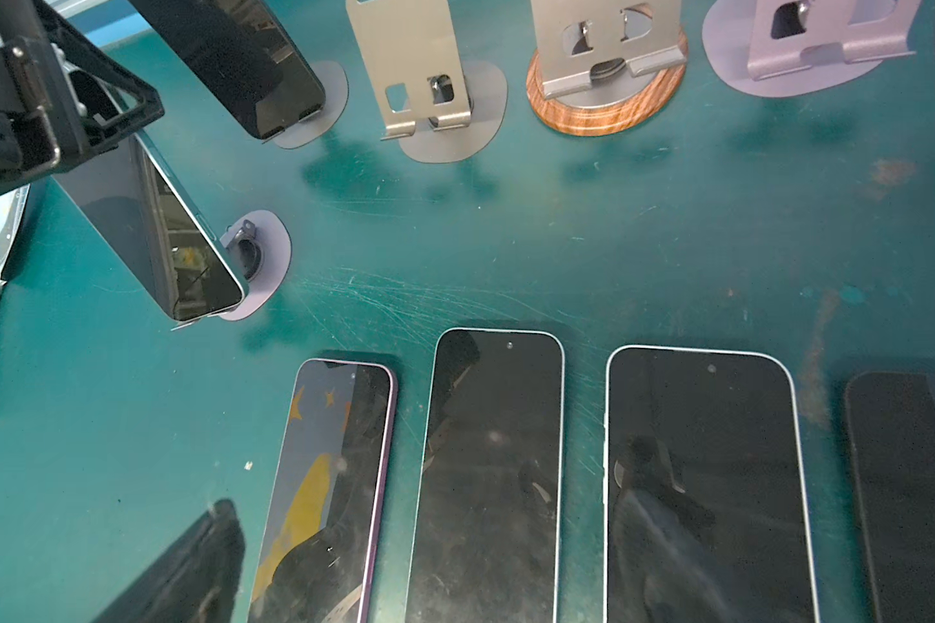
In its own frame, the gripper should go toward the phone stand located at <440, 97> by 16 millimeters right and 57 millimeters up.
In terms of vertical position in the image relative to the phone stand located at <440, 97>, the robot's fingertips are further down.
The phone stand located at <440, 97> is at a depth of 270 millimeters.
